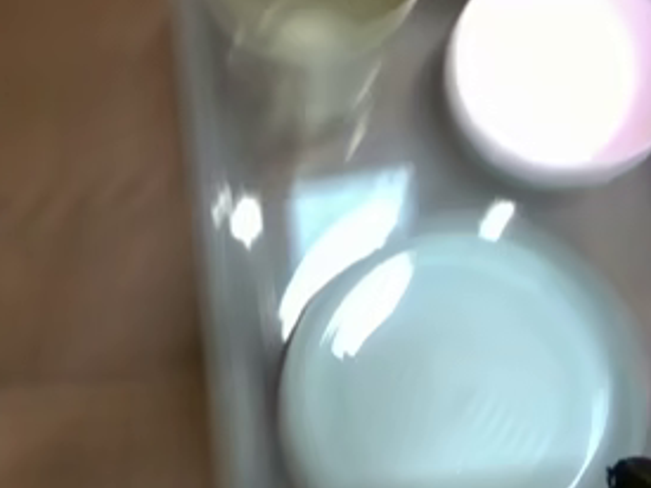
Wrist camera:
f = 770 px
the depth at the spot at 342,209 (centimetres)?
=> Around 46.6cm.
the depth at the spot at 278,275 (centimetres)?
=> Around 46.1cm.
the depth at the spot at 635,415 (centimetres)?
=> Around 42.8cm.
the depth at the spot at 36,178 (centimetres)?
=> Around 46.3cm.
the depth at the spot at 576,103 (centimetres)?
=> Around 40.7cm.
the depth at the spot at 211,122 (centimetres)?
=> Around 36.3cm.
